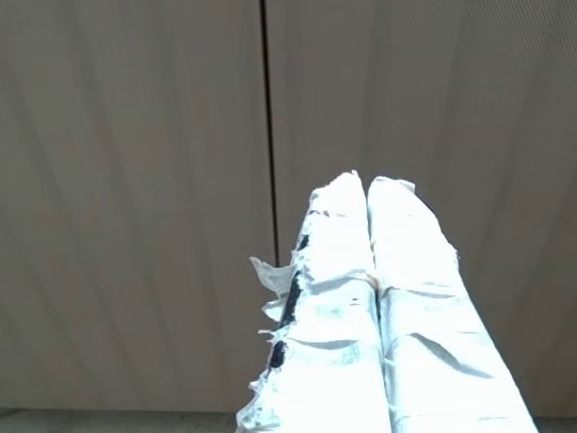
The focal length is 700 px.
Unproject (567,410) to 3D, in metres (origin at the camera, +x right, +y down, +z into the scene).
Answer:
(0.293, 0.203, 0.708)

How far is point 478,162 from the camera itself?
430mm

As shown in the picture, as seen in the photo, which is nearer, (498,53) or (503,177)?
(498,53)

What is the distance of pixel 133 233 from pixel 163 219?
0.091 feet

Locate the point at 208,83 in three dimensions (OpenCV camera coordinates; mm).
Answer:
(-43, -73, 388)

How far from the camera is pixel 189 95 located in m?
0.39

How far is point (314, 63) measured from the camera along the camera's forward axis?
1.231 feet

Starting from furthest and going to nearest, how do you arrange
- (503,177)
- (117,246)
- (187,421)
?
(187,421), (117,246), (503,177)

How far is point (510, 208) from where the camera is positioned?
46.1cm

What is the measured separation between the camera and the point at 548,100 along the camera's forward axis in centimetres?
39.0

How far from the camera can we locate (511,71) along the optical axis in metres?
0.38

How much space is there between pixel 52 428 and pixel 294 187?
49.4cm

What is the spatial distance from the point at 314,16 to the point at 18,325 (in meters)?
0.40

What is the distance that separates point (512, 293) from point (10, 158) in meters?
0.38

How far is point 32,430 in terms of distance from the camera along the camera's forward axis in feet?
2.55

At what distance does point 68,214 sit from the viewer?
0.48 m

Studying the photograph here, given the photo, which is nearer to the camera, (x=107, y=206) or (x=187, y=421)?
(x=107, y=206)

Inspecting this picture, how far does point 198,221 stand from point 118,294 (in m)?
0.12

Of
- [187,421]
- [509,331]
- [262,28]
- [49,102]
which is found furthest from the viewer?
[187,421]

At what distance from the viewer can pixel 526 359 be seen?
2.060 feet

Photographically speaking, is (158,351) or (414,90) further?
(158,351)

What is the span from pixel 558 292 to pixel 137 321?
1.133 feet

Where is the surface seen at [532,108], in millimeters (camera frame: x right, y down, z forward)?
(140, -61, 395)
